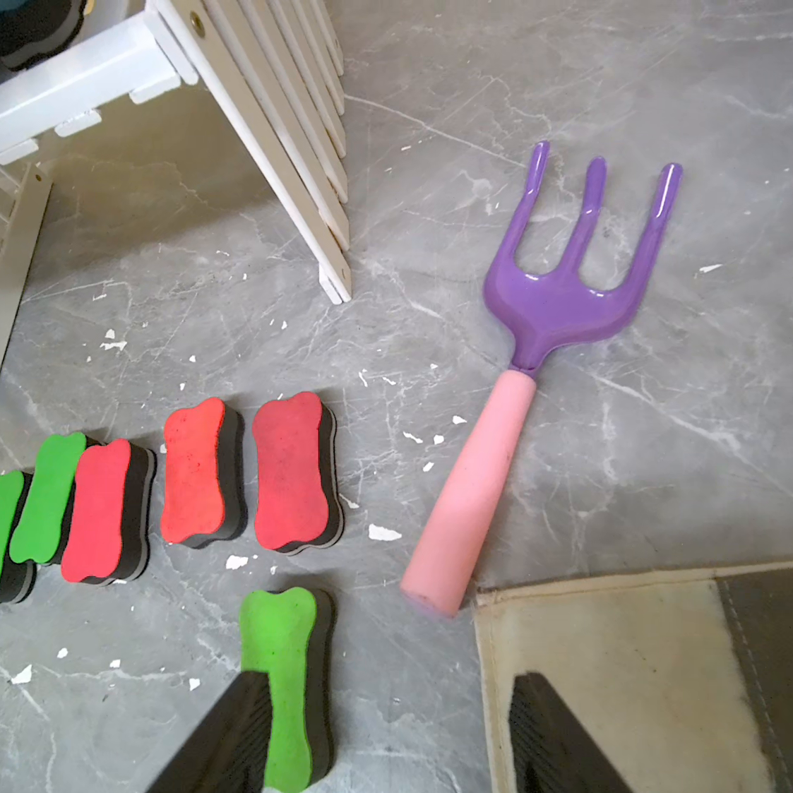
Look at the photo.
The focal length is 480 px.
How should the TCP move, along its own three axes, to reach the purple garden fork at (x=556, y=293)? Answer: 3.2 in right, 1.6 in up, 6.6 in forward
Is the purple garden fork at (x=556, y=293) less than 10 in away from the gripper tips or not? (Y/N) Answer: Y
